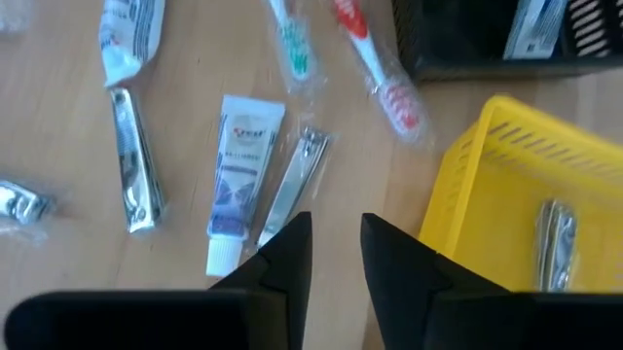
To be horizontally centred in the wrist-camera photo, does the yellow basket at (x=506, y=184) need to move right or left? Left.
Which direction, right or left, would a robot push the yellow basket at (x=506, y=184) to get it to the nail clipper at (x=292, y=184)? Left.
Taking the yellow basket at (x=506, y=184) as the fixed target, in which direction, right or left, must the white tube at (x=239, y=170) travel within the frame? Right.
